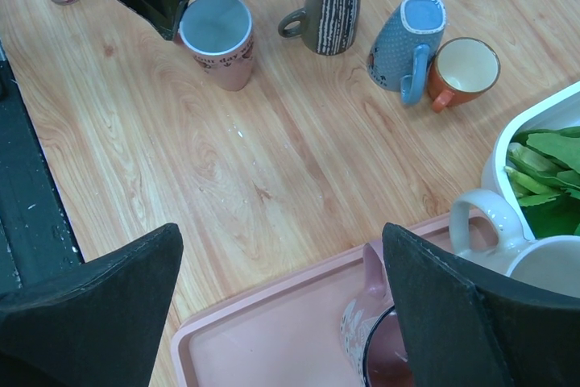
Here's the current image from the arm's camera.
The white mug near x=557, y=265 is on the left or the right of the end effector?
Right.
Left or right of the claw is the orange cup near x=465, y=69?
Right.
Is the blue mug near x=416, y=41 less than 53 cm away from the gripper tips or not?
Yes.
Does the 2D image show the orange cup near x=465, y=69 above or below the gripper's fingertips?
Above.
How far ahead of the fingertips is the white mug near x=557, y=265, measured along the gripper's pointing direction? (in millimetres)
About 35 mm.
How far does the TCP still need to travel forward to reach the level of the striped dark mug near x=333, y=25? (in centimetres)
About 28.9 cm.
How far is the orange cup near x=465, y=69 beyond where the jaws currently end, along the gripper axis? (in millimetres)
About 237 mm.
